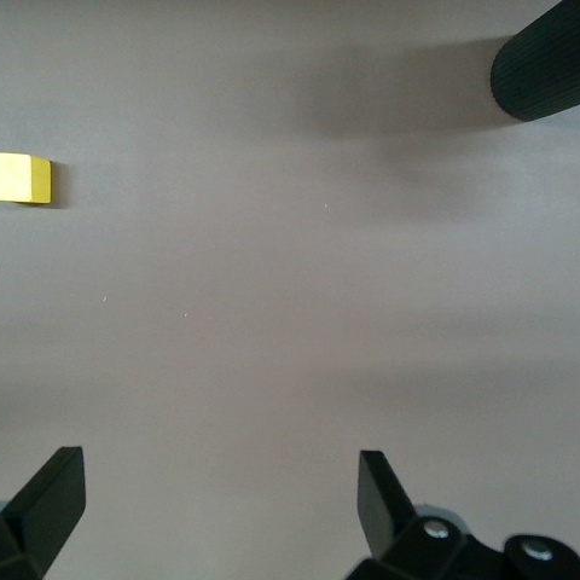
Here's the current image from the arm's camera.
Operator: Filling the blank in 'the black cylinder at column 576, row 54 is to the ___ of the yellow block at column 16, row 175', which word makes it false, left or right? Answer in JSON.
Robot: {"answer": "left"}
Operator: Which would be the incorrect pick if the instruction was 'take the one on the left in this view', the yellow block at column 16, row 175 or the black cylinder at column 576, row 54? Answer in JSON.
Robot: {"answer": "the black cylinder"}
